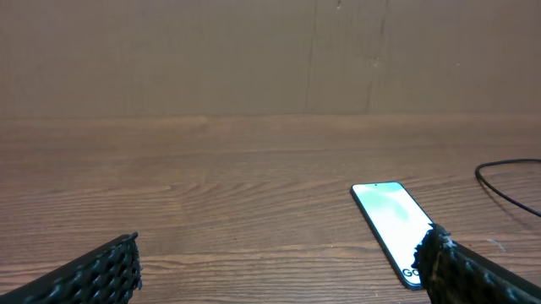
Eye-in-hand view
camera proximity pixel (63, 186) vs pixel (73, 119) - pixel (63, 186)
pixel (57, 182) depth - 0.391 metres
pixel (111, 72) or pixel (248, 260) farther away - pixel (111, 72)
